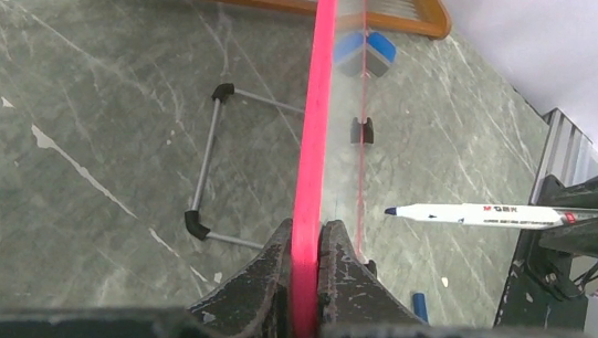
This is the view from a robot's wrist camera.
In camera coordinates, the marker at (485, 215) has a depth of 7.8 inches.
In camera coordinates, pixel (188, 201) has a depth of 15.4 inches.
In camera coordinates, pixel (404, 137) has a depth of 22.2 inches.
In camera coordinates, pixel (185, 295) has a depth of 13.9 inches.
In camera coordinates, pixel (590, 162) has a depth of 30.5 inches.
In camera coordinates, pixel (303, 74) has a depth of 20.9 inches.
